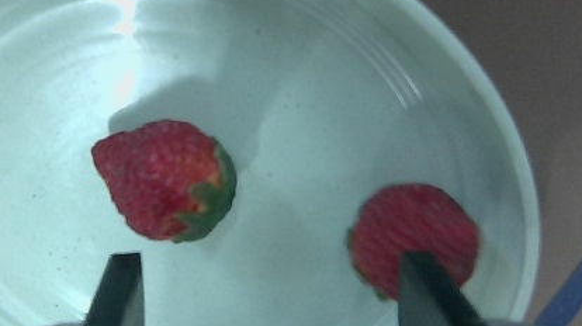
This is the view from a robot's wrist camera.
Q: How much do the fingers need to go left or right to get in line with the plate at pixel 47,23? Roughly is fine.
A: Best guess: 6 centimeters left.
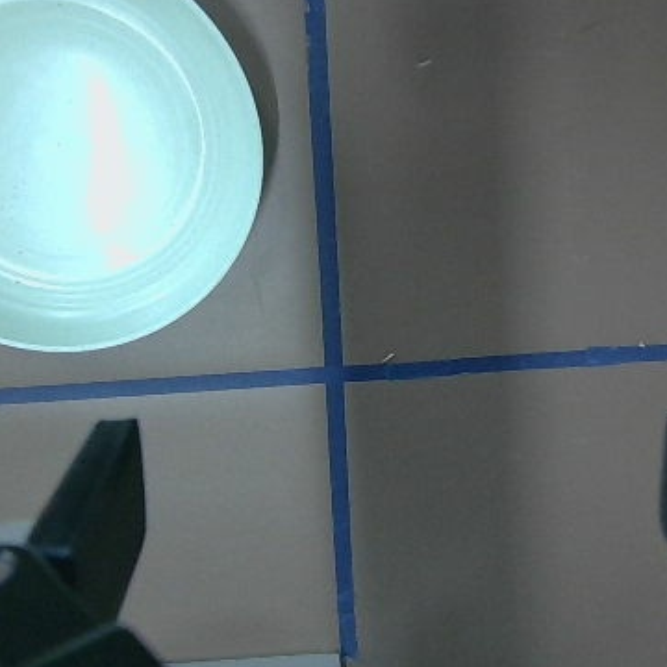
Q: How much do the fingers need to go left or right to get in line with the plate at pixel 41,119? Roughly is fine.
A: Best guess: 16 centimeters left.
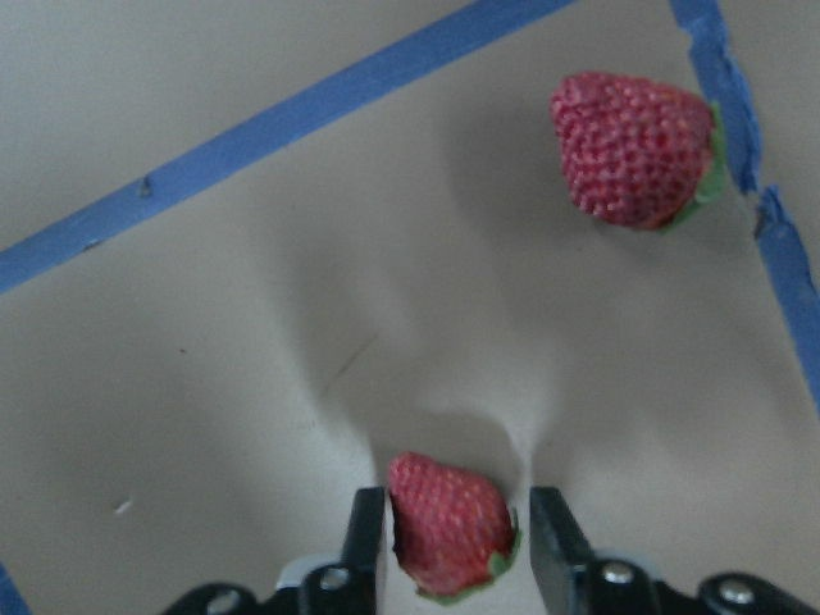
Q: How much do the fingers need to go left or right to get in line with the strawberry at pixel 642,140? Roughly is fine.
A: Best guess: 3 centimeters right.
